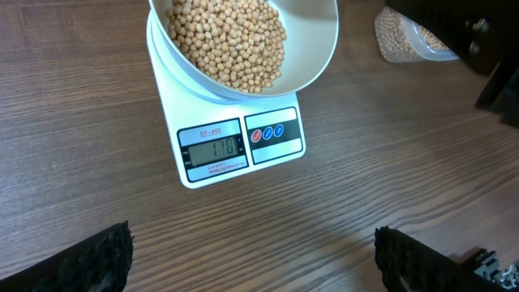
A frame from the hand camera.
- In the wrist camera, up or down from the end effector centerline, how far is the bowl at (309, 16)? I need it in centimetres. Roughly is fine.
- 7 centimetres up
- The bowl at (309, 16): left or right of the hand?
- right
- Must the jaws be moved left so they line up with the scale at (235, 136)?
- yes
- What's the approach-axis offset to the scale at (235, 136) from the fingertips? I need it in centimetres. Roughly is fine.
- 19 centimetres
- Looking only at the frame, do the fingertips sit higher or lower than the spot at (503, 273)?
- higher
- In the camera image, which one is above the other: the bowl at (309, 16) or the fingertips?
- the bowl at (309, 16)
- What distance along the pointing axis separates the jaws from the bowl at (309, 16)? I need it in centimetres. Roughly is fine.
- 23 centimetres
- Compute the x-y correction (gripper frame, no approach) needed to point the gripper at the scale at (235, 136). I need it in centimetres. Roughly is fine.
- 3 centimetres left / 4 centimetres down
